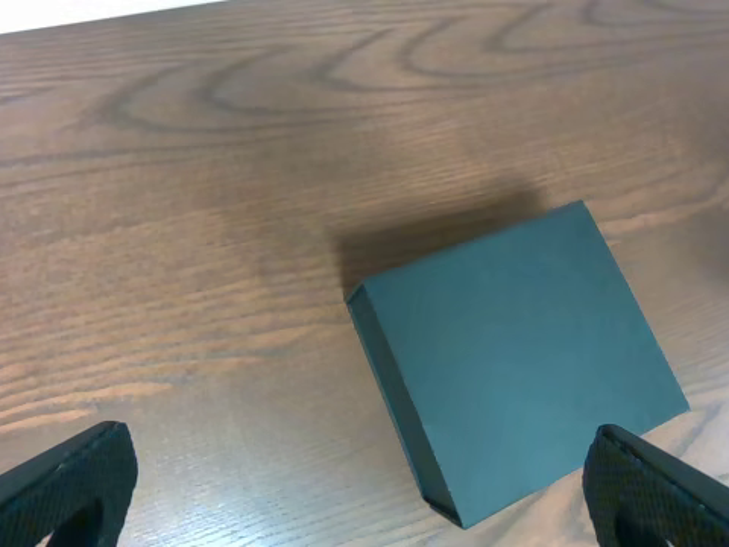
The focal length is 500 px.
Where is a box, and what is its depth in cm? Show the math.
Position in the image: (512, 348)
Endpoints: (453, 246), (566, 473)
Size in the image = sqrt((566 - 453)^2 + (473 - 246)^2) = 254 px
Actual size ≈ 17.9 cm
Distance from the camera = focal length * actual size / size in the image = 500 * 17.9 / 254 = 35.2 cm
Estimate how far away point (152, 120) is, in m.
0.450
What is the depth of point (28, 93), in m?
0.437
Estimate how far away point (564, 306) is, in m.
0.377
